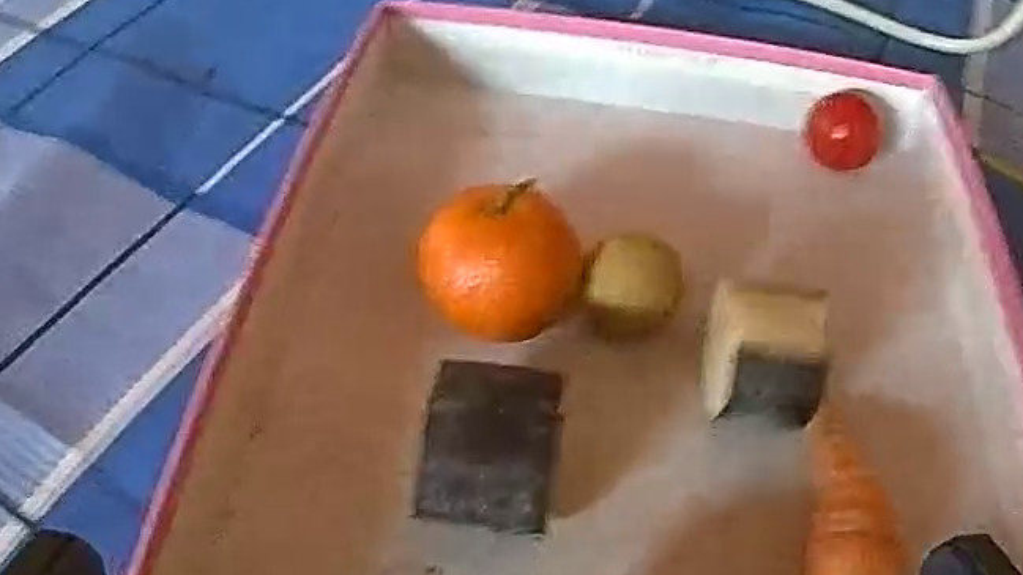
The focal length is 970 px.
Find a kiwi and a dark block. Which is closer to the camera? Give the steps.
Kiwi: at (632, 285), depth ≈ 23.4 cm
Dark block: at (491, 446), depth ≈ 18.3 cm
Comparison: 18.3 < 23.4
Closer to the camera: dark block
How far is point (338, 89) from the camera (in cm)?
27.0
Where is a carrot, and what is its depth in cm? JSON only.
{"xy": [850, 542], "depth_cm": 18.5}
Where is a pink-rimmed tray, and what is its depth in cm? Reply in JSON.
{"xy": [197, 462], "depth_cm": 18.7}
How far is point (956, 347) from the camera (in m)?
0.246
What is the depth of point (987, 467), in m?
0.218
